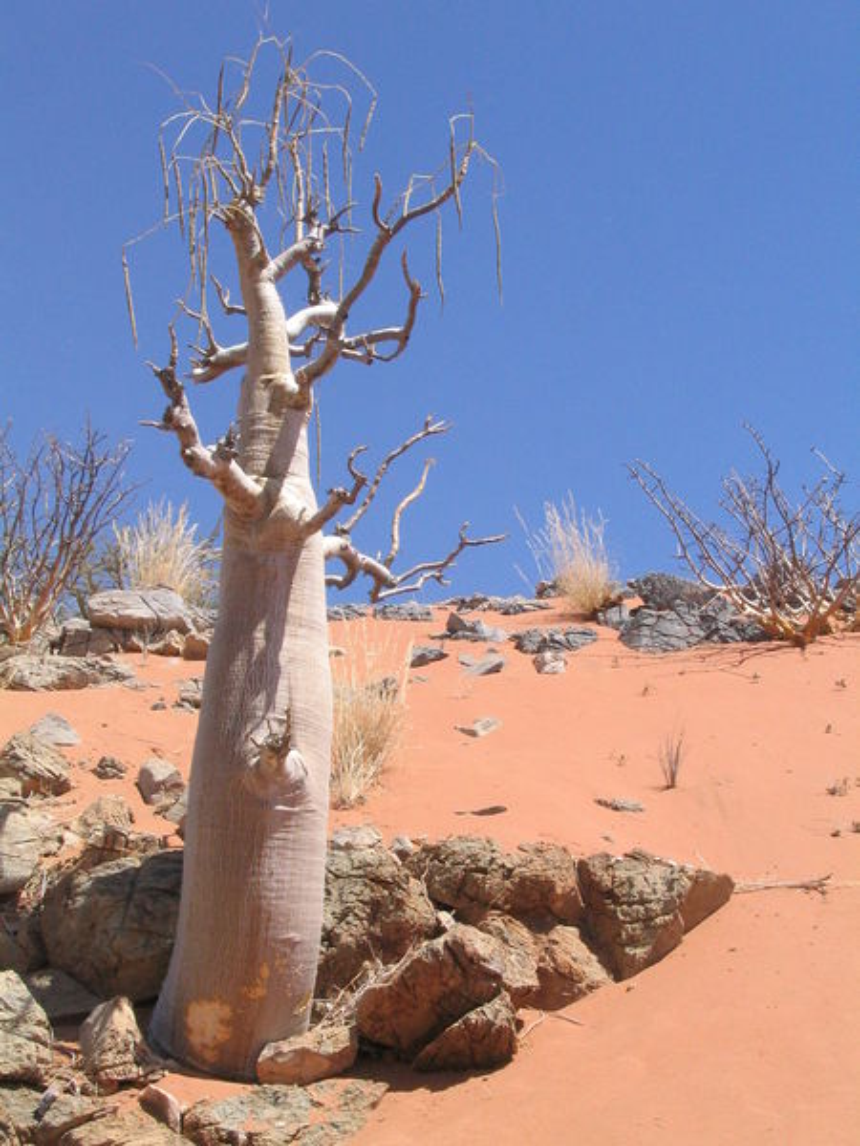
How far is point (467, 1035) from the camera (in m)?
3.648
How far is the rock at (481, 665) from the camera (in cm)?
871.1
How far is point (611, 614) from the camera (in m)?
10.562
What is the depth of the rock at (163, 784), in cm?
546.9
